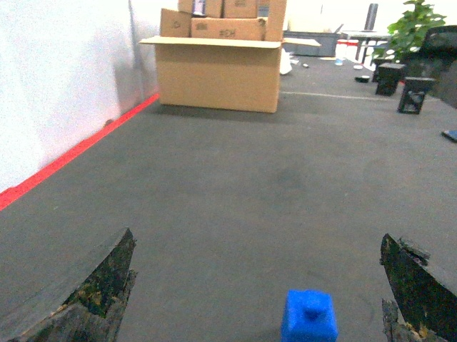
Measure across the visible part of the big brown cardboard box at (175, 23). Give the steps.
Actual size: about 11.4 cm
Opposite edges: (160, 22), (190, 24)
Size in the image = sqrt((190 - 160)^2 + (24 - 22)^2) = 30 px
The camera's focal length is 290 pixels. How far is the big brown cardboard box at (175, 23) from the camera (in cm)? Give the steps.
Distance = focal length * actual size / size in the image = 290 * 11.4 / 30 = 110.2 cm
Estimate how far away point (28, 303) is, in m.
0.065
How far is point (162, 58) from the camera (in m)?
1.054
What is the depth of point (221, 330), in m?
0.338
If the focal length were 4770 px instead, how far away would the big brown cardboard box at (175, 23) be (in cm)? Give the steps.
Distance = focal length * actual size / size in the image = 4770 * 11.4 / 30 = 1812.6 cm
